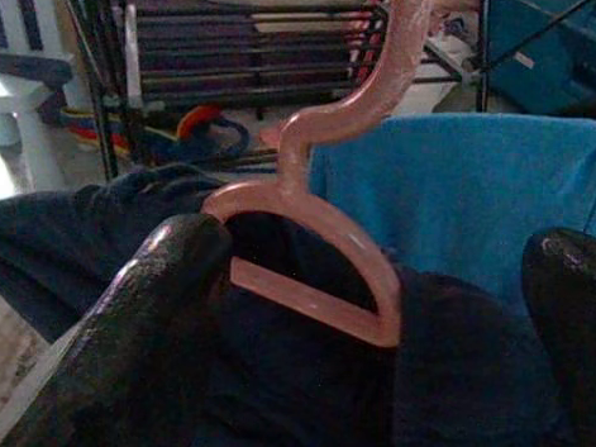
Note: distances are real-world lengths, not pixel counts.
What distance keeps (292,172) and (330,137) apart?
0.55 inches

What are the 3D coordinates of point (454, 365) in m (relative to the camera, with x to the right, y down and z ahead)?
(0.039, 0.035, 0.126)

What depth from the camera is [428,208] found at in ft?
0.906

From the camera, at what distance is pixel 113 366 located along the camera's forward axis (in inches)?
2.50

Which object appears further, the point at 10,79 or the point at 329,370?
the point at 10,79

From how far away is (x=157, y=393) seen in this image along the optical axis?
0.070m

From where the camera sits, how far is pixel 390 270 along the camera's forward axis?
132 millimetres

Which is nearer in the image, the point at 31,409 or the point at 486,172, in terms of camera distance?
the point at 31,409

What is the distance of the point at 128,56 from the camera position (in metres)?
0.778

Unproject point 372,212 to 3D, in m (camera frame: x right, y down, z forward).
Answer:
(0.042, -0.006, 0.285)

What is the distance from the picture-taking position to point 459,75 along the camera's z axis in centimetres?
81.5

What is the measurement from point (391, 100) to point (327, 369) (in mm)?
82

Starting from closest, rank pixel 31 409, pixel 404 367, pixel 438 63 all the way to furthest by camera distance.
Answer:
pixel 31 409
pixel 404 367
pixel 438 63

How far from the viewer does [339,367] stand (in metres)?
0.151

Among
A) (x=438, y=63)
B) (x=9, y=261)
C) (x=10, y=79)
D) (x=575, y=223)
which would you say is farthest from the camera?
(x=10, y=79)

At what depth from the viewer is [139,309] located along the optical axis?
70mm

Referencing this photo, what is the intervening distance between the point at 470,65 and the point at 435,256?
2.644ft

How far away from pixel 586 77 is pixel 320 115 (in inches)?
31.92

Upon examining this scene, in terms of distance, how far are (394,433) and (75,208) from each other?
112 mm

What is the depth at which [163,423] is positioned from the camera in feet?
0.239

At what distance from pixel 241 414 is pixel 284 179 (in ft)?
0.244

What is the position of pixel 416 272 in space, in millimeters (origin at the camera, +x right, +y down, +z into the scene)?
(32, 13, 137)

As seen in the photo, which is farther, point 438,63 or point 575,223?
point 438,63
